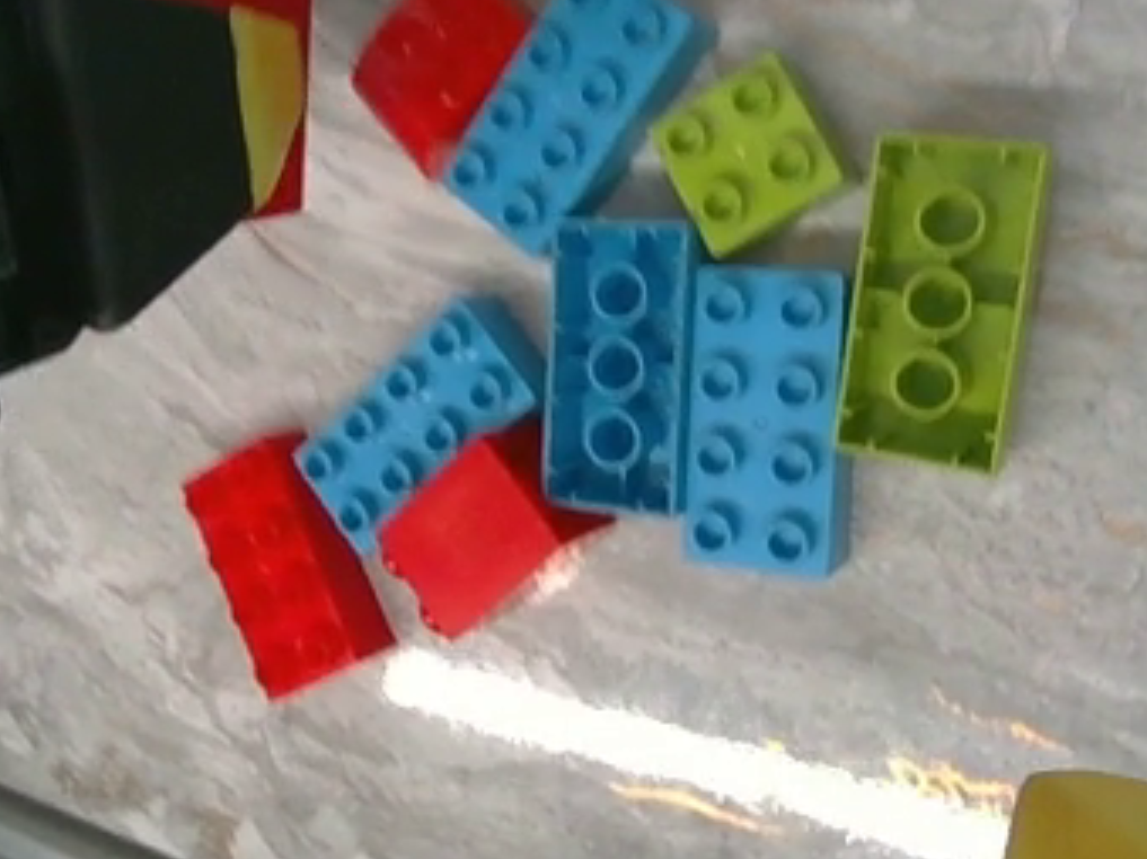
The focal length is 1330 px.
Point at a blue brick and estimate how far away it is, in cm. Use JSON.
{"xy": [614, 49], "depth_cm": 29.1}
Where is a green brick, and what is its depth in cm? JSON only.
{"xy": [959, 201], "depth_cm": 25.6}
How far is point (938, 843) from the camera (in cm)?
28.1
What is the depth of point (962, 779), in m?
0.28
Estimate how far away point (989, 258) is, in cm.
25.4
